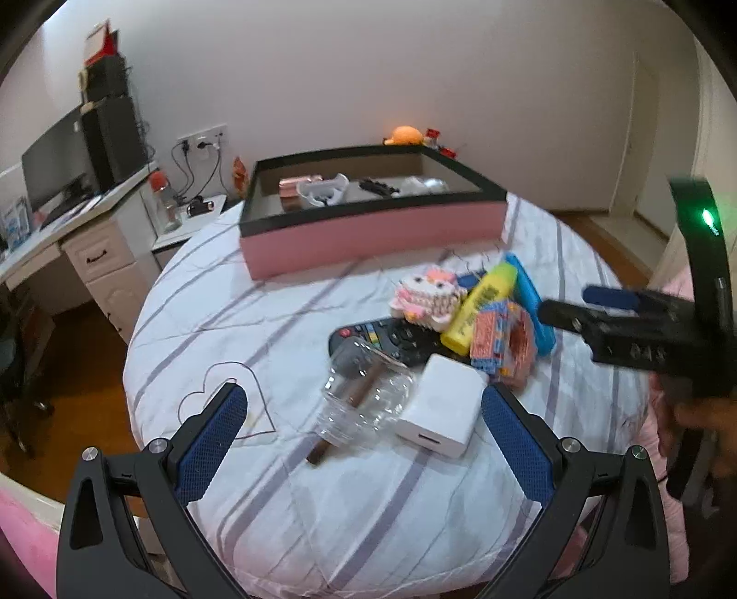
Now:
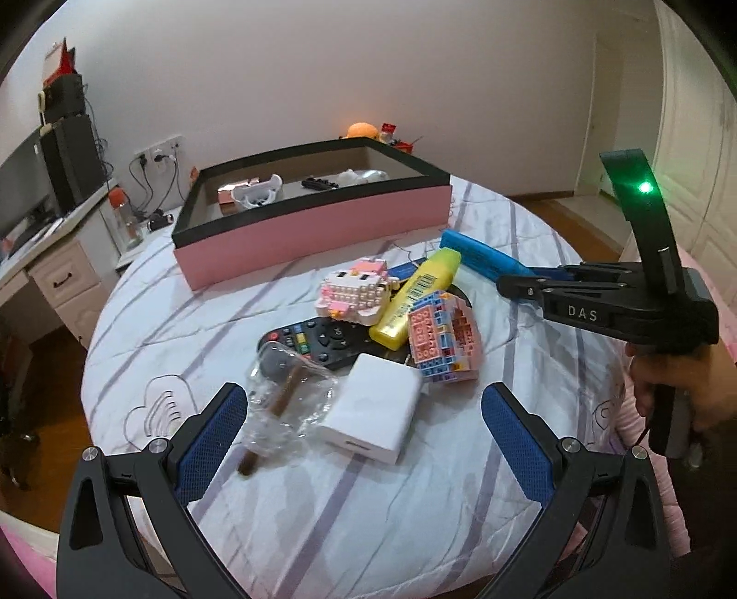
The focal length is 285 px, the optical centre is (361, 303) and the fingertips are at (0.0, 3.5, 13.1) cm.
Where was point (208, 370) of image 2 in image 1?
[274, 360]
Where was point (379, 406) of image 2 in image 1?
[450, 404]
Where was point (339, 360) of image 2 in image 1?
[408, 360]
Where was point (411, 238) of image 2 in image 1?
[468, 249]
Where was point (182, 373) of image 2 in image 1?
[246, 362]
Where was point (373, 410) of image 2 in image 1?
[445, 407]
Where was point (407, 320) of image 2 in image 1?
[474, 327]
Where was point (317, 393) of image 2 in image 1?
[387, 389]
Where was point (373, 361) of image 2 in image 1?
[445, 363]
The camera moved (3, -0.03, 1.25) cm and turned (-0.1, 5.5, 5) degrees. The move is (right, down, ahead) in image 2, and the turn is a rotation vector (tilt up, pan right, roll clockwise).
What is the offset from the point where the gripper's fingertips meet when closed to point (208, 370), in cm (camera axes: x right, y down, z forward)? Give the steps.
In image 1: (274, 360)
Lens distortion: too large to triangulate
Depth ≈ 16.8 cm
Right of the camera ≈ -10.3 cm
Down from the camera ≈ 4.5 cm
Offset = (right, down, depth) - fingertips = (-10.3, 4.5, 16.8) - (0.0, 3.5, 13.1) = (-10.3, 1.0, 3.7) cm
Is that point where the fingertips would close? no
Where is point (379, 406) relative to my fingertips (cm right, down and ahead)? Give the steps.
In image 1: (450, 404)
Lens distortion: too large to triangulate
Depth ≈ 12.9 cm
Right of the camera ≈ 0.8 cm
Down from the camera ≈ 4.9 cm
Offset = (right, down, depth) - fingertips = (0.8, 4.9, 12.9) - (0.0, 3.5, 13.1) = (0.8, 1.4, -0.2) cm
Is that point where the fingertips would close? maybe
